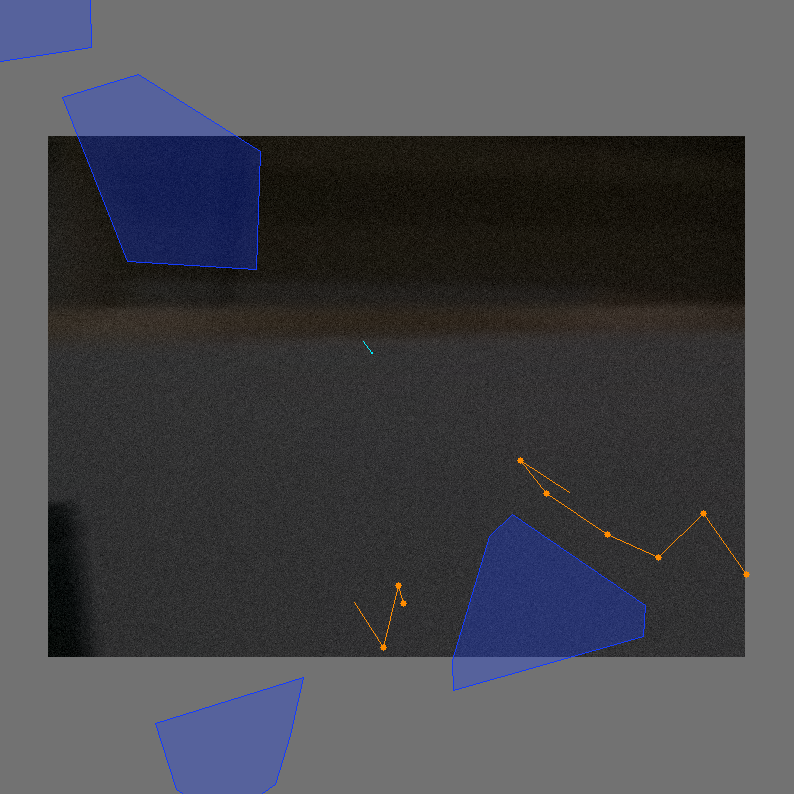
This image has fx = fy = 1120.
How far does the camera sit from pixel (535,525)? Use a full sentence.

Pixel (535,525) sits 351 mm from the camera.

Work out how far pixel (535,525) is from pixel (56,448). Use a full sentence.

The actual distance between pixel (535,525) and pixel (56,448) is close to 152 mm.

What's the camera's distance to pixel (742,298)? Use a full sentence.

From where the picture was taken, pixel (742,298) is about 1992 mm away.

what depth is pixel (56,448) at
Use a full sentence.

Seen from the camera, pixel (56,448) lies at a depth of 364 mm.

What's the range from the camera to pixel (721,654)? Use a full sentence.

Seen from the camera, pixel (721,654) lies at a depth of 295 mm.

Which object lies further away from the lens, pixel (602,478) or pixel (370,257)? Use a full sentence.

Of the two, pixel (602,478) and pixel (370,257), the farther is pixel (370,257).

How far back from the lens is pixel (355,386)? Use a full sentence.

Pixel (355,386) has a depth from the camera of 441 mm.

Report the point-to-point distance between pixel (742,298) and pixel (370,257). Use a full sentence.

The distance of pixel (742,298) from pixel (370,257) is about 699 mm.

